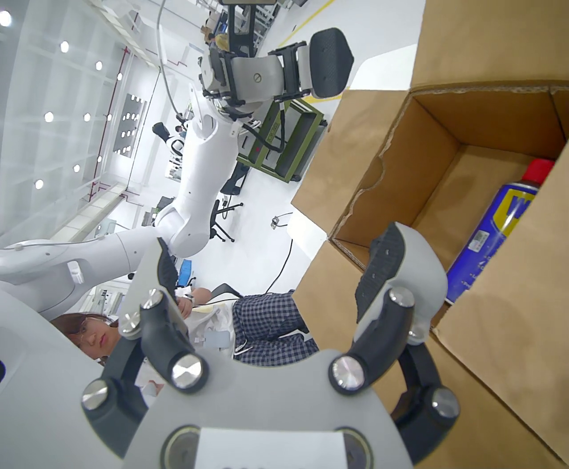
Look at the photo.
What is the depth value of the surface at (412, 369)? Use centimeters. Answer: Estimated at 7.1 centimeters.
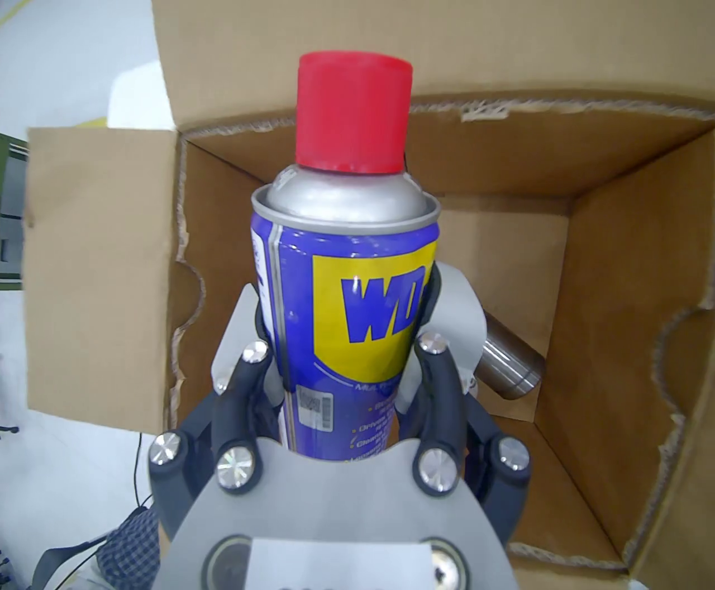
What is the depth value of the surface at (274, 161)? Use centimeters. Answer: Estimated at 21.6 centimeters.
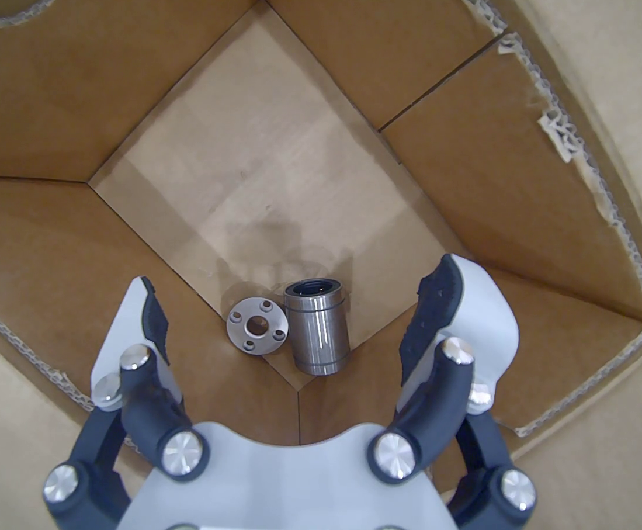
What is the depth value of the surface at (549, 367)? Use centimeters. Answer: Estimated at 15.0 centimeters.
